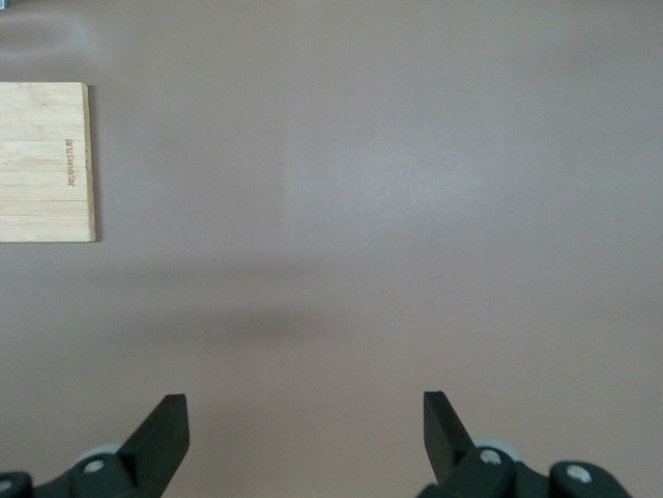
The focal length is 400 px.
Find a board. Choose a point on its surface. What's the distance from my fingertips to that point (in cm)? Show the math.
Where the fingertips would meet: pixel (307, 396), depth ≈ 16.4 cm
Board: pixel (47, 199), depth ≈ 60.4 cm
Ahead = object depth − fingertip depth = 60.4 − 16.4 = 44.0 cm
Right of the fingertips ≈ -42.6 cm
Down from the fingertips ≈ -13.7 cm
Distance = √(ahead² + right² + down²) = √(44.0² + (-42.6)² + (-13.7)²) = 62.8 cm
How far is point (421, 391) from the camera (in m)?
0.643
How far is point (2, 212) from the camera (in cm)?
60.6
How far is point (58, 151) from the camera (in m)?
0.599
